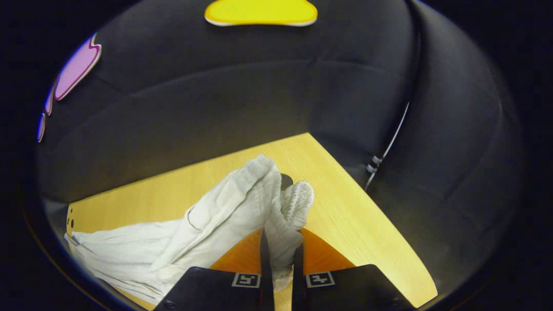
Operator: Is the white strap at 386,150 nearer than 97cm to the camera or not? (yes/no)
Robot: yes
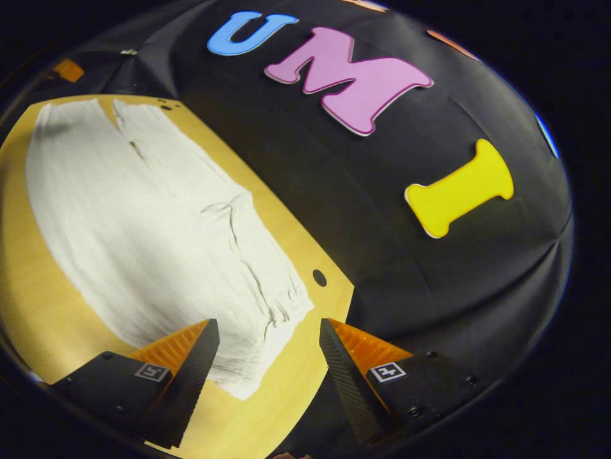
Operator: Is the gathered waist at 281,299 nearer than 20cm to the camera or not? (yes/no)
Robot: no
